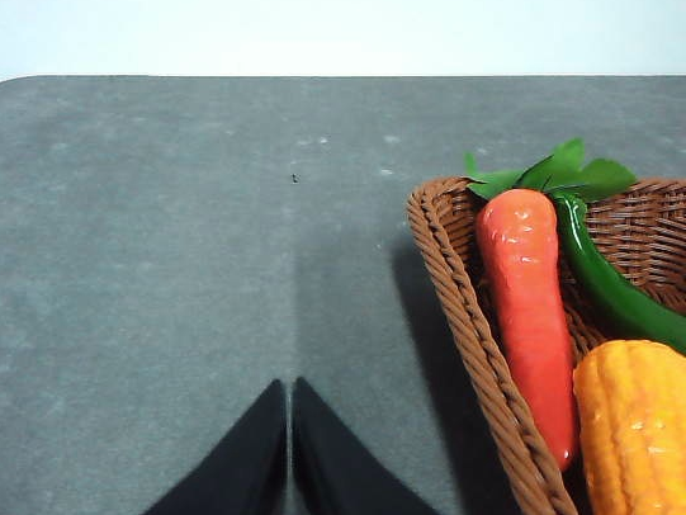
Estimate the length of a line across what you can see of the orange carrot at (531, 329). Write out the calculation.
True size ≈ 2.8 cm
Endpoints: (501, 333), (566, 325)
Size in the image = √((566 − 501)² + (333 − 325)²) = 65 px
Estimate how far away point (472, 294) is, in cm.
24.1
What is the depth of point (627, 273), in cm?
34.5
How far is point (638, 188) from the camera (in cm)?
33.2
